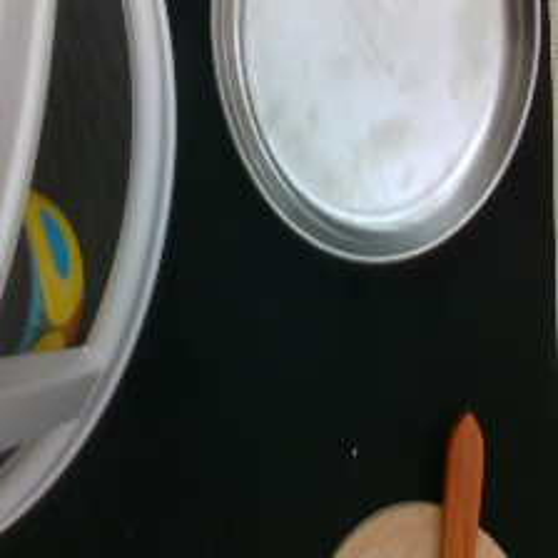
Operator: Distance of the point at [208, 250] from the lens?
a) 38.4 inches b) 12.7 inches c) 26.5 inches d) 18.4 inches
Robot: b
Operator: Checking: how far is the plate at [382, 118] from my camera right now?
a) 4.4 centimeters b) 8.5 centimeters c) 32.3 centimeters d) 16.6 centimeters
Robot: c
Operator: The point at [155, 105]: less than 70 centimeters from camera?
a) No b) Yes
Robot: b
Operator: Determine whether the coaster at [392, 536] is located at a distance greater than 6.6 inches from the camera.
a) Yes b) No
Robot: a
